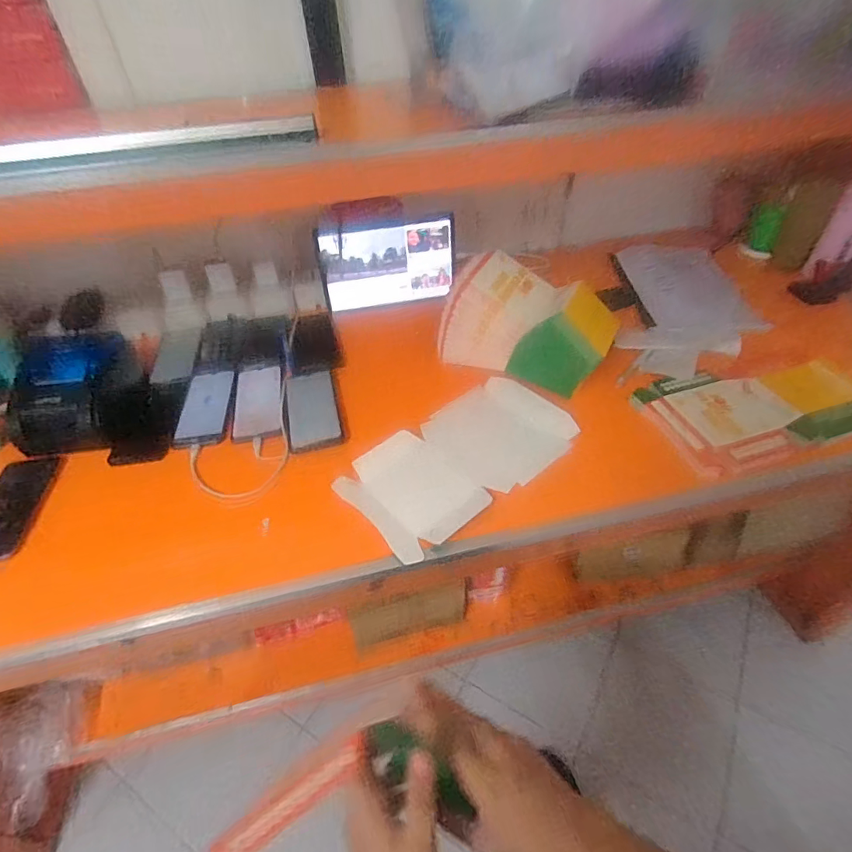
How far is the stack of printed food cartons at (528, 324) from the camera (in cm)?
69.8
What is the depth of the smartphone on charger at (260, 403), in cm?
73.6
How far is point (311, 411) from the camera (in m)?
0.71
